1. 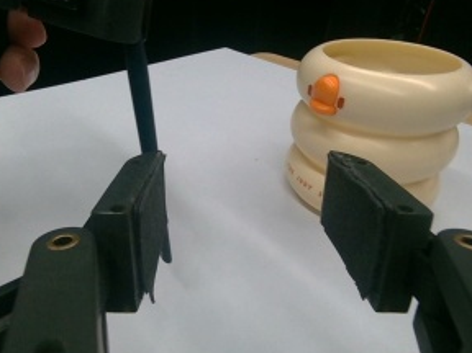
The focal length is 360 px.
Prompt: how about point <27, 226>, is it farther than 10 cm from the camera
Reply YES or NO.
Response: YES

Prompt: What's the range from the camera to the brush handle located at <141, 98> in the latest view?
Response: 14.0 cm from the camera.

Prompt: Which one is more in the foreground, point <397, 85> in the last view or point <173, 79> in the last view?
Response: Should be point <397, 85> in the last view.

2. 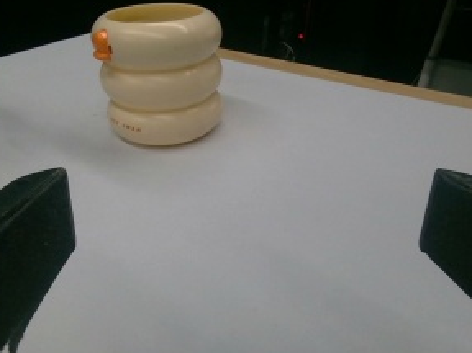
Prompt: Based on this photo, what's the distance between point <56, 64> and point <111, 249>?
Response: roughly 38.1 cm

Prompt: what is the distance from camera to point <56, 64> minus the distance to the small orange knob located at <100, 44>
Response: 23.0 cm, approximately.

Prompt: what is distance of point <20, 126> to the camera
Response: Point <20, 126> sits about 32.8 cm away.

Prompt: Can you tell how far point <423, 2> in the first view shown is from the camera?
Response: The camera is 172.0 cm from point <423, 2> in the first view shown.

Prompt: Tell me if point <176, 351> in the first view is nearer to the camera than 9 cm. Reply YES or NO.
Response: NO

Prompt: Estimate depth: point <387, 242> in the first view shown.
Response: About 7.8 cm from the camera.

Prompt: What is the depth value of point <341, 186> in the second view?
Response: I'd estimate 25.6 cm.

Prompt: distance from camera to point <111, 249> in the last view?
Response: 20.4 cm or so.

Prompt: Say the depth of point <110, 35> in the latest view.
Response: Roughly 24.4 cm.

